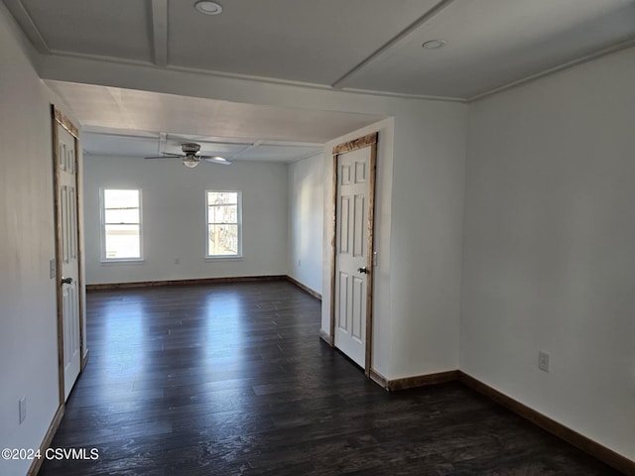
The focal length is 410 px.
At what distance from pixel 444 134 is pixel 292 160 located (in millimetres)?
4619

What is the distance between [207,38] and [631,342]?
286 centimetres

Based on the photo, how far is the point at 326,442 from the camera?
8.57 ft

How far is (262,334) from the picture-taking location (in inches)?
189

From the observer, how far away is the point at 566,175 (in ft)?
8.69

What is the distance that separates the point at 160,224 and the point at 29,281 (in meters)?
5.77

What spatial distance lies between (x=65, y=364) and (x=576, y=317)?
3.59 meters

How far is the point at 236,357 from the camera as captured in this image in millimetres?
4059

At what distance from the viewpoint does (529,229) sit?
2.90m

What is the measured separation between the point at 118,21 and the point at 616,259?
2.95 metres

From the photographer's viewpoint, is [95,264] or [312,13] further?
[95,264]

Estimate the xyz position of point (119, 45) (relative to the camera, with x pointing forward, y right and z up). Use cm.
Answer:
(230, -111, 108)

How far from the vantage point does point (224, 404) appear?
3.10 meters

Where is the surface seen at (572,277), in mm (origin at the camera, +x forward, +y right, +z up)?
(2605, 1617, -248)

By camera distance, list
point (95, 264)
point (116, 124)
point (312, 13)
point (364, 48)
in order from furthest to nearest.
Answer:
point (95, 264)
point (116, 124)
point (364, 48)
point (312, 13)

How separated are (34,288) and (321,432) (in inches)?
76.8

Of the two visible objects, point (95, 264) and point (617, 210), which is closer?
point (617, 210)

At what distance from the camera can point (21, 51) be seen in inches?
82.1

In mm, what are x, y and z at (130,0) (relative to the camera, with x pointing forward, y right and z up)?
(1805, -820, 1042)

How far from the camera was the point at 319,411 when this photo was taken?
3.02 meters

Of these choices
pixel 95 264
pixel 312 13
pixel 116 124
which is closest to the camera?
pixel 312 13

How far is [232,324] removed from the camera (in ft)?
17.1
